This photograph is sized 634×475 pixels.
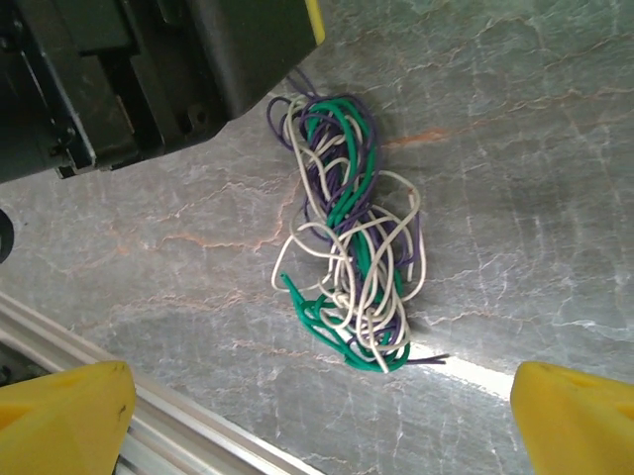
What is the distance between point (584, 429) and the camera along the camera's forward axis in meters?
0.07

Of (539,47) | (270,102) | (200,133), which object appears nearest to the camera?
(200,133)

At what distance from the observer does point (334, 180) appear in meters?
0.19

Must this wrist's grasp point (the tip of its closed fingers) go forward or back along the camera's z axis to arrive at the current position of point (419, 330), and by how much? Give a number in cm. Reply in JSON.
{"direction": "forward", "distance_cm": 9.1}

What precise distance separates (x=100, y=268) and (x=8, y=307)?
16.1cm

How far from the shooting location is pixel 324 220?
0.638 feet

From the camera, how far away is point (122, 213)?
283 mm

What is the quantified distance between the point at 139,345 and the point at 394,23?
0.886 feet

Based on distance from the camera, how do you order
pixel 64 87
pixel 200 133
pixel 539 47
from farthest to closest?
pixel 539 47
pixel 200 133
pixel 64 87

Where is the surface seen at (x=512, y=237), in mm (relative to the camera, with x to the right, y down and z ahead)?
(81, 1, 163)

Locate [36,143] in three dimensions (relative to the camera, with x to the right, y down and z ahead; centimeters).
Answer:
(-7.2, -2.3, 9.7)

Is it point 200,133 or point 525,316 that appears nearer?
point 200,133

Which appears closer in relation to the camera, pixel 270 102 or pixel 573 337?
pixel 573 337

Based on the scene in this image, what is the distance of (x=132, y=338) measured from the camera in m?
0.29

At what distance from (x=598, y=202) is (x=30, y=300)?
17.22 inches

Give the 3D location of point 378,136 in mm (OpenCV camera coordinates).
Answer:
(28, -48, 187)

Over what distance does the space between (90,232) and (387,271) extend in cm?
24.6

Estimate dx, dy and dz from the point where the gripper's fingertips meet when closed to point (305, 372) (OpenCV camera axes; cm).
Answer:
(-0.9, 4.3, 12.4)

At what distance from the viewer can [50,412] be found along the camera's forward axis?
0.222 ft

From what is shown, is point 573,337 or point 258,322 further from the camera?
point 258,322

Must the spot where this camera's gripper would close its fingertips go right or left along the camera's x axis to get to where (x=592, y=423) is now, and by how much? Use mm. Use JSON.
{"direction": "right", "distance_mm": 47}

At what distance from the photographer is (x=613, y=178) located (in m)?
0.14

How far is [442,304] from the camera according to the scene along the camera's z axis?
0.587 ft

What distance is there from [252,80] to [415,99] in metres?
0.10

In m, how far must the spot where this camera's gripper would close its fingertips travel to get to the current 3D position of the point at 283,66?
0.09

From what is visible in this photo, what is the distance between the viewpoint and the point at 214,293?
0.807ft

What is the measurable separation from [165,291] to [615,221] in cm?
25.5
